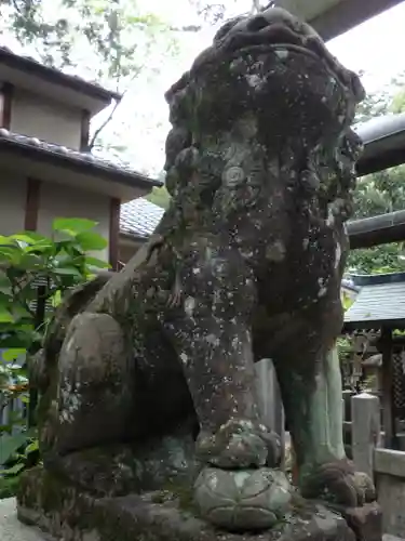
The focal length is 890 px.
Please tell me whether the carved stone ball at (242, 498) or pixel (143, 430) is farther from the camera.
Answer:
pixel (143, 430)
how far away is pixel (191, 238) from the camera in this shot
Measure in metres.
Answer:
2.208 m
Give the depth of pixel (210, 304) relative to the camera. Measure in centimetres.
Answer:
214.3 cm
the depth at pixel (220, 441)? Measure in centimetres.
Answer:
204.5 cm
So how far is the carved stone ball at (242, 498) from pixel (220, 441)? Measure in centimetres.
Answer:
14.4 cm
